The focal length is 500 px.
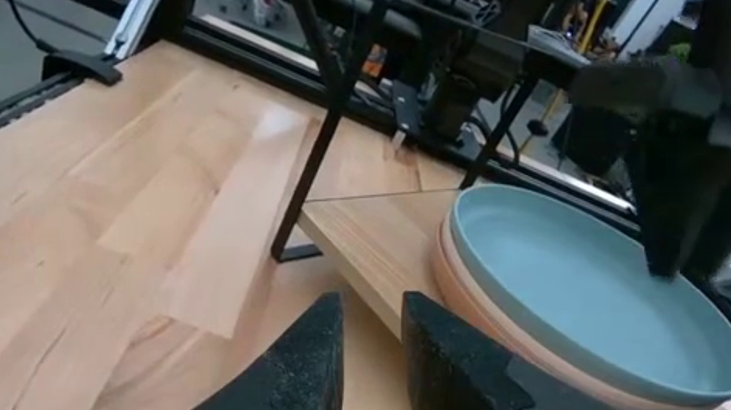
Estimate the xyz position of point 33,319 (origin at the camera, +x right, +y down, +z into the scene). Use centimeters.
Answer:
(-15.5, 5.3, 21.8)

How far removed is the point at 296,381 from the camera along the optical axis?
0.07 meters

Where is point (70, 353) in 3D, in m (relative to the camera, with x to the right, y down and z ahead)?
(-0.133, 0.067, 0.213)

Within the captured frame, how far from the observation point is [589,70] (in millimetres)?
252

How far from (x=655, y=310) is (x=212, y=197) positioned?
314 millimetres

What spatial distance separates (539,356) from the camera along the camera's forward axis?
0.24 meters

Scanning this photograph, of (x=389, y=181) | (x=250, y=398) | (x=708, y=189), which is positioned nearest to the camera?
(x=250, y=398)

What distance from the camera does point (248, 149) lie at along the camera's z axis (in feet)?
1.47

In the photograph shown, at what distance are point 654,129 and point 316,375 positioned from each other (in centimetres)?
26.1

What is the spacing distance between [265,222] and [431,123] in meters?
0.33

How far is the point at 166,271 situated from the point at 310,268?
0.324 ft

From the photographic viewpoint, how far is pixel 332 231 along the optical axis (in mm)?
309

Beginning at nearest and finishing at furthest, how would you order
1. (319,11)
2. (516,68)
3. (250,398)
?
(250,398)
(516,68)
(319,11)

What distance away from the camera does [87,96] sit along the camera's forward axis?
15.79 inches

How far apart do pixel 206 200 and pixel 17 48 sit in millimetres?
2388

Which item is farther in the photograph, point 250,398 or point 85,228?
point 85,228

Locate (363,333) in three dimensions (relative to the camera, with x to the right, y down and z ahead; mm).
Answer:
(-2, 81, 311)

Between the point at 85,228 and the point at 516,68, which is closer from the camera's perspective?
the point at 85,228

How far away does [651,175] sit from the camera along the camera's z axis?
278 mm

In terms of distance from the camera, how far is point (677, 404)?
0.25 m

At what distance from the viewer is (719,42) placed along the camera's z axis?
0.25m

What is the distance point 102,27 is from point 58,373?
478mm

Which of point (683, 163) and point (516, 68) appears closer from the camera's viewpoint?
point (683, 163)
